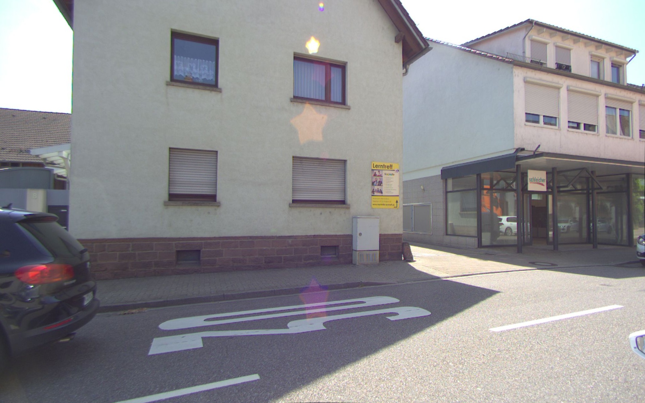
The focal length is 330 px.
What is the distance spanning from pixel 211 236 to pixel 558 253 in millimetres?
12202

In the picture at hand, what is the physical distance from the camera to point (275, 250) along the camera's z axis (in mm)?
9204

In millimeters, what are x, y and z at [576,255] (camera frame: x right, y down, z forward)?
(9009, 1770, 11819)

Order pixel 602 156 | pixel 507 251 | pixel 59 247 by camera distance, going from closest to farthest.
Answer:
pixel 59 247 → pixel 507 251 → pixel 602 156

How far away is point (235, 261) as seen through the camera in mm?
8805

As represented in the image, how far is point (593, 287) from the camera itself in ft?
22.0

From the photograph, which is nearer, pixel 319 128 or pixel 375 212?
pixel 319 128

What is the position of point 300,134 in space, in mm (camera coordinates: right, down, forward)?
(-723, -1925, 9566)

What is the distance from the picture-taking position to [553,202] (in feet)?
44.0

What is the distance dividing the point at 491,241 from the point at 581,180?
6.77 meters

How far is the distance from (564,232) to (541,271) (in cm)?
1056

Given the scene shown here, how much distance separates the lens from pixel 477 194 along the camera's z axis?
14.3 meters

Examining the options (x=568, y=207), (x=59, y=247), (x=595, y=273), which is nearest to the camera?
(x=59, y=247)

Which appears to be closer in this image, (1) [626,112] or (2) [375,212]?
(2) [375,212]

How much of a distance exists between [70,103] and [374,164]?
7.99 m

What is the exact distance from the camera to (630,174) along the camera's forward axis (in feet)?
55.9

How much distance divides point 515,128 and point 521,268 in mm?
5920

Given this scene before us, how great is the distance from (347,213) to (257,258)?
2949 millimetres

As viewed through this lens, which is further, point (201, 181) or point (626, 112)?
point (626, 112)

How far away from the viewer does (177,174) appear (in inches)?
335

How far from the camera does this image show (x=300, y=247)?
9463mm

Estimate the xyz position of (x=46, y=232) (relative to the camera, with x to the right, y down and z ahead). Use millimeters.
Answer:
(-2644, 263, 3135)

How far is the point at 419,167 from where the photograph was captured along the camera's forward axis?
17.7 metres
